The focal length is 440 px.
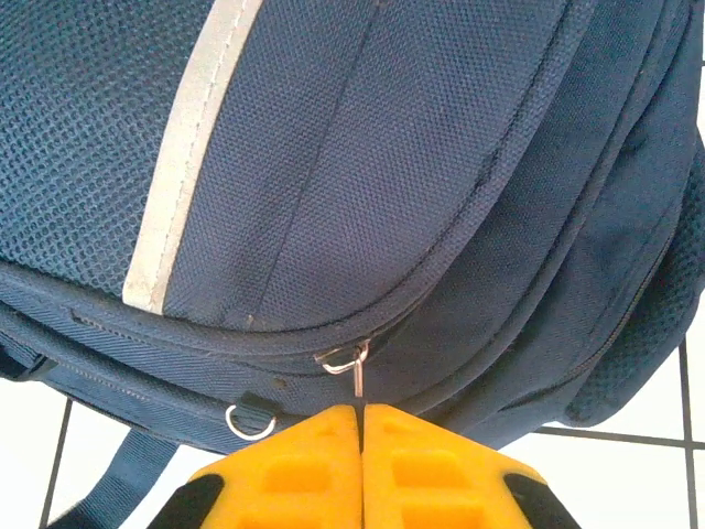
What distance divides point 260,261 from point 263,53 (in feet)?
0.118

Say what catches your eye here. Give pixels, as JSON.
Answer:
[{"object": "small ring", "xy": [251, 420]}]

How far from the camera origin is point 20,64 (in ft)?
0.235

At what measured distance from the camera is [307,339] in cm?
8.5

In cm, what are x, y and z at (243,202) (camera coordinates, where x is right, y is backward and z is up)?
(-1.9, -7.8, 1.2)

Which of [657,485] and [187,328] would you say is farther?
[657,485]

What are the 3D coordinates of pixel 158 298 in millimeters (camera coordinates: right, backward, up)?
(-37, -82, -5)

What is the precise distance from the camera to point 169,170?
0.247 ft

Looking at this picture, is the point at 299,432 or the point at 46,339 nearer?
the point at 299,432

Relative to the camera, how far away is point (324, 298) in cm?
8.6

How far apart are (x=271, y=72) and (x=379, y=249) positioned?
0.037m

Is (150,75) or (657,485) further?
(657,485)

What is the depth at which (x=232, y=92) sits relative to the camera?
73 millimetres

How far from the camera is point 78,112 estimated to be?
73mm

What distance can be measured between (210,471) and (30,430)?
21.1 centimetres

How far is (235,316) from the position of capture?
85 millimetres

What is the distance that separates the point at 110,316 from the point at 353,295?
0.154 feet

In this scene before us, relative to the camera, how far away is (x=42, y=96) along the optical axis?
0.237ft
